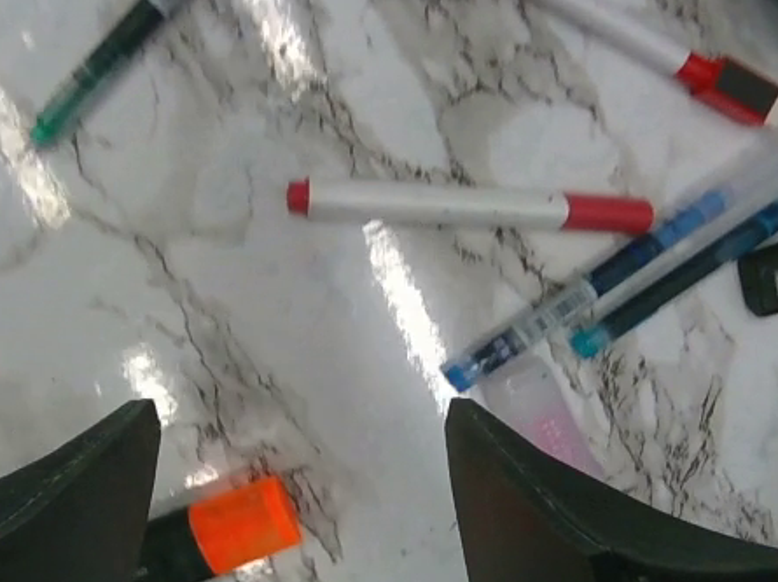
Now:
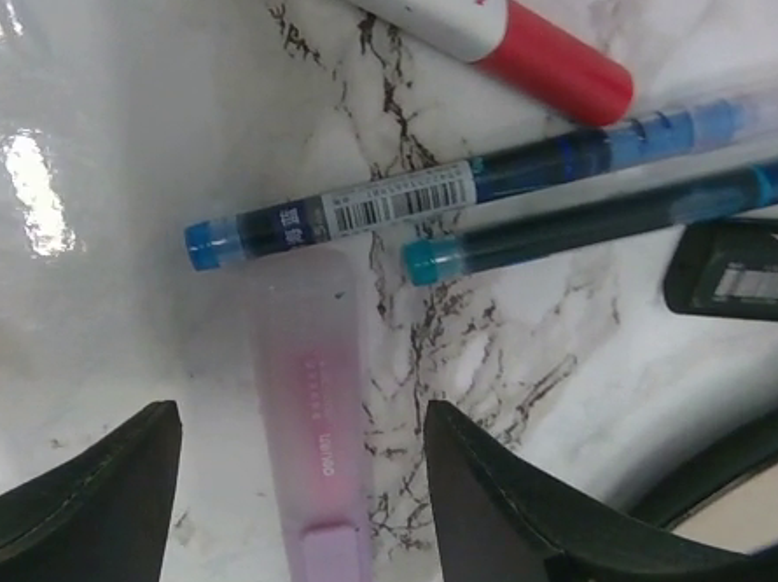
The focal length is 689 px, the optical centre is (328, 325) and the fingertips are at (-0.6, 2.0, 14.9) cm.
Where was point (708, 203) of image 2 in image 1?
[737, 244]
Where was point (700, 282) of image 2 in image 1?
[763, 291]
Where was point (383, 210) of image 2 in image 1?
[548, 320]
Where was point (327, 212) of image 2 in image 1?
[519, 333]
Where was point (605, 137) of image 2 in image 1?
[652, 235]
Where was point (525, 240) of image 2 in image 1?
[638, 308]
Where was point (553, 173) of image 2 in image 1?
[633, 265]
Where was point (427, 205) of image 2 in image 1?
[571, 308]
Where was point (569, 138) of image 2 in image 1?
[632, 244]
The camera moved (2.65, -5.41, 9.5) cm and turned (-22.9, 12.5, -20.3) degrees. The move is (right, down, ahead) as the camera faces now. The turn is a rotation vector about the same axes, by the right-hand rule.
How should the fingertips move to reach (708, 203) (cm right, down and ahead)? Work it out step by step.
Same point in image 1: (737, 244)
Lens distortion: small
With the camera's turn undone = (737, 244) rotated by (22.9, -12.5, 20.3) degrees = (632, 94)
Parallax in y = 94 − 203 = -109 px
Pixels from centre = 94 − 325 = -231 px
Depth = (focal length × move down − pixels from centre × move ahead) / parallax = (689 × (-5.41) − (-231) × 9.5) / (-109) = (-3727.49 − (-2194.5)) / (-109) = -1532.99 / (-109) = 14.1 cm
Right of the camera = (x − centre x) × depth / focal length = (708 − 328) × 14.1 / 689 = 7.8 cm
Down from the camera = (y − centre y) × depth / focal length = (203 − 325) × 14.1 / 689 = -2.5 cm
From the fingertips = (right, down, depth) − fingertips = (7.8, -2.5, 14.1) − (-0.6, 2.0, 14.9) = (8.4, -4.5, -0.8) cm
Between the fingers? no
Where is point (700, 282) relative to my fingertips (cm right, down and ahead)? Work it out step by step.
Same point in image 1: (763, 291)
Lens distortion: small
With the camera's turn undone = (763, 291) rotated by (22.9, -12.5, 20.3) degrees = (628, 147)
Parallax in y = 147 − 282 = -135 px
Pixels from centre = 147 − 325 = -178 px
Depth = (focal length × move down − pixels from centre × move ahead) / parallax = (689 × (-5.41) − (-178) × 9.5) / (-135) = (-3727.49 − (-1691)) / (-135) = -2036.49 / (-135) = 15.1 cm
Right of the camera = (x − centre x) × depth / focal length = (700 − 328) × 15.1 / 689 = 8.2 cm
Down from the camera = (y − centre y) × depth / focal length = (282 − 325) × 15.1 / 689 = -0.9 cm
From the fingertips = (right, down, depth) − fingertips = (8.2, -0.9, 15.1) − (-0.6, 2.0, 14.9) = (8.8, -2.9, 0.2) cm
Between the fingers? no
